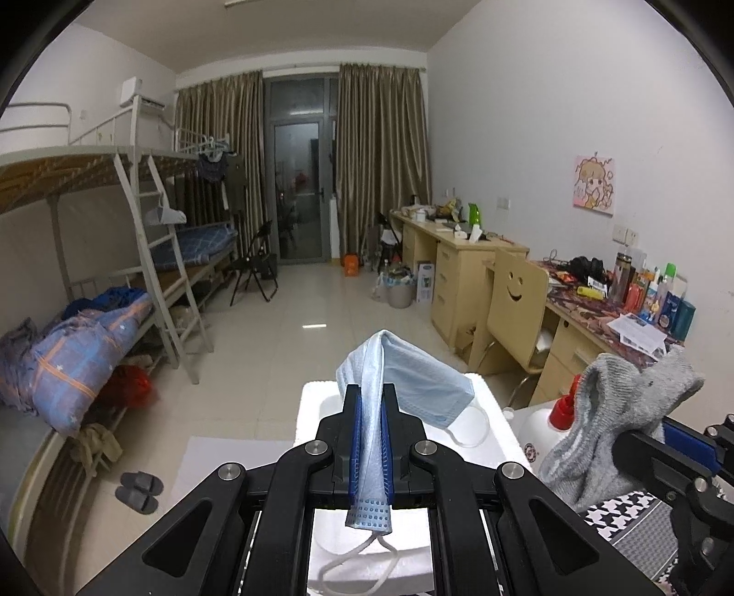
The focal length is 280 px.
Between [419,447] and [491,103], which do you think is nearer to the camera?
[419,447]

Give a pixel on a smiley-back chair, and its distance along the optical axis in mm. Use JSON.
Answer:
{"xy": [514, 303], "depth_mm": 1062}

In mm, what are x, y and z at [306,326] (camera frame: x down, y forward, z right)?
(60, 2218, -500)

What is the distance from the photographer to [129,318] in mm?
1105

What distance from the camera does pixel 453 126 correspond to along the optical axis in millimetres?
2400

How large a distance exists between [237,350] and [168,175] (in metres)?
2.333

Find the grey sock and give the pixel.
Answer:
(610, 413)

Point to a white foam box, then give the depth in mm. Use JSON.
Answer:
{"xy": [311, 406], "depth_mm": 230}

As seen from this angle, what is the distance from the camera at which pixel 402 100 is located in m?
2.776

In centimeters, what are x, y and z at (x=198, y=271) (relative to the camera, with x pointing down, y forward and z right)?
(-42.7, 218.4, -153.3)

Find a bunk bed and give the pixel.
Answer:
(91, 290)

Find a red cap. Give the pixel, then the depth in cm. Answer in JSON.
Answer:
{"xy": [562, 411], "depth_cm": 20.6}

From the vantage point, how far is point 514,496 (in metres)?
0.055

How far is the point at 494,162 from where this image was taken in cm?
187.6

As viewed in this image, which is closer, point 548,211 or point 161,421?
point 161,421

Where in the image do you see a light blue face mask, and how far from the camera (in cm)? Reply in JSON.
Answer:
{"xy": [415, 383], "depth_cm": 15.1}

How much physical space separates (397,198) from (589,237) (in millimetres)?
2629

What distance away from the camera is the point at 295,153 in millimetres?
3102

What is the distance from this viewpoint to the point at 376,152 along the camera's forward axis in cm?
310.0

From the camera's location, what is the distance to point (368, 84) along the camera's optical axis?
2.618 metres

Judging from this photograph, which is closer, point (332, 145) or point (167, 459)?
point (167, 459)

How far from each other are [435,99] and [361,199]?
166.9 cm

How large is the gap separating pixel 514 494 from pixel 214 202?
3867 mm
